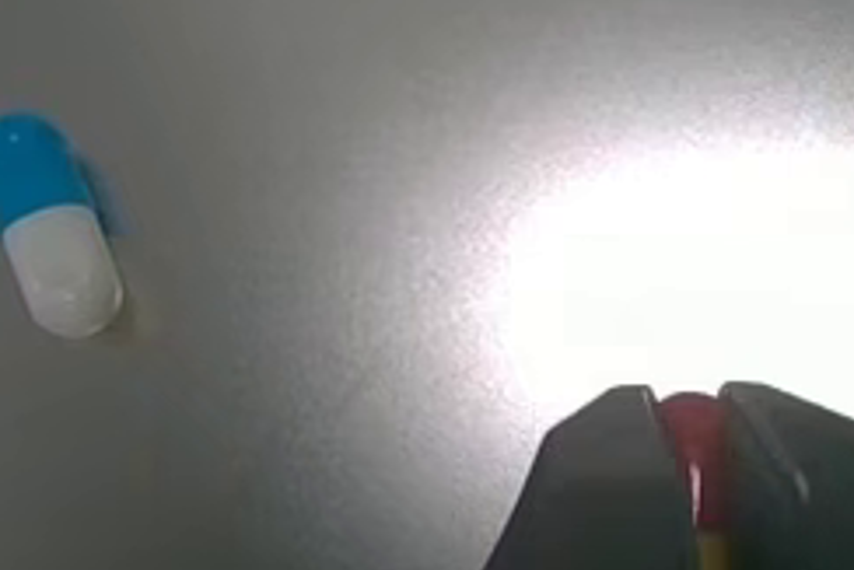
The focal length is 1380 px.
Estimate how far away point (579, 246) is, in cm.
11.1
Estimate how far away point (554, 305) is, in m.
0.110
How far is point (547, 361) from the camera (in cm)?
10.8
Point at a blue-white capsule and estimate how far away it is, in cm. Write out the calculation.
Location: (29, 176)
Edge pixels: (12, 117), (85, 336)
Apparent size = √((85 - 12)² + (336 - 117)²) = 231 px
True size ≈ 1.9 cm
Depth = focal length · true size / apparent size = 1380 · 1.9 / 231 = 11.4 cm
